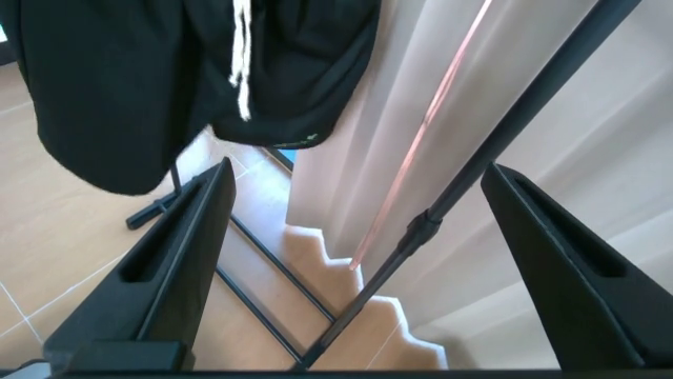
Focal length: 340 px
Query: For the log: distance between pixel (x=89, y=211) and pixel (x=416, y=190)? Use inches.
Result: 41.6in
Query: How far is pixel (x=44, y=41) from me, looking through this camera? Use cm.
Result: 37.8cm
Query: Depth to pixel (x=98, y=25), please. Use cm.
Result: 38.3cm
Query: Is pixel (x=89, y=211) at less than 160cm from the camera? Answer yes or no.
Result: yes
